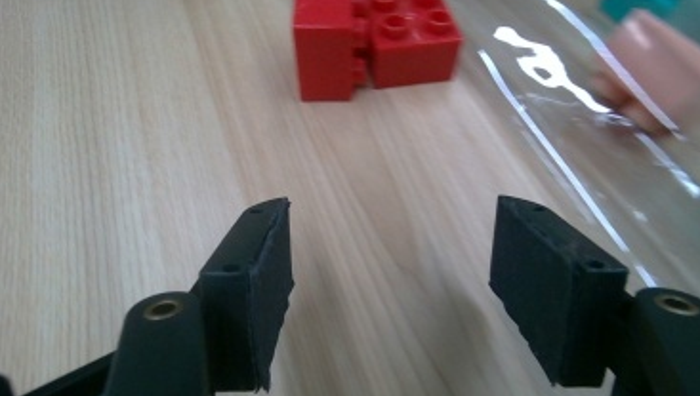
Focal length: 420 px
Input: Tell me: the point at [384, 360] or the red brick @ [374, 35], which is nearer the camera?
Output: point at [384, 360]
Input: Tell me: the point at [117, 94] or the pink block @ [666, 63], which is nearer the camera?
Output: pink block @ [666, 63]
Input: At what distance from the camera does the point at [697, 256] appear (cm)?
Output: 12.1
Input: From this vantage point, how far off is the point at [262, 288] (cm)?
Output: 7.1
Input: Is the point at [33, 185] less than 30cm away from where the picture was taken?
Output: Yes
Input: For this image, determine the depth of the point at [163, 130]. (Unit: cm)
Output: 14.6
